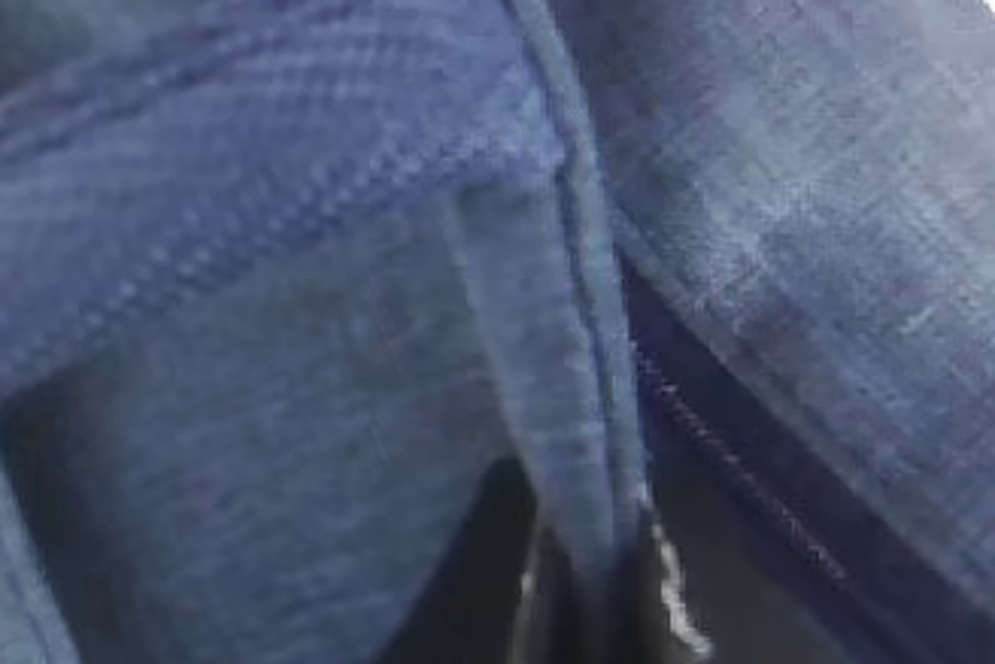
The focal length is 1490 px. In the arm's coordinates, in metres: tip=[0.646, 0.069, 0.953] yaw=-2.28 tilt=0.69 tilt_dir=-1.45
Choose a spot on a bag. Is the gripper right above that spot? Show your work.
Bag: at (559, 489)
Spot straight below the gripper: (93, 470)
Gap right in the image: about -0.013 m, ignoring height (the point only appears right of the landing spot because of the viewpoint)
Gap up in the image: about 0.012 m
Image right, in the arm's axes = (cos(yaw), sin(yaw)) = (cos(-2.28), sin(-2.28)) = (-0.651, -0.759)
Image up, in the arm's axes = (-sin(yaw), cos(yaw)) = (0.759, -0.651)
Move = gap right * image right + gap up * image up = -0.013 * (-0.651, -0.759) + 0.012 * (0.759, -0.651) = (0.018, 0.002) m
Target = tip + move = (0.646, 0.069) + (0.018, 0.002) = (0.664, 0.071) m
Length of the move = sqrt(0.018^2 + 0.002^2) = 0.018 m
Lined up (within 0.02 m)? 0.018 < 0.02, so yes
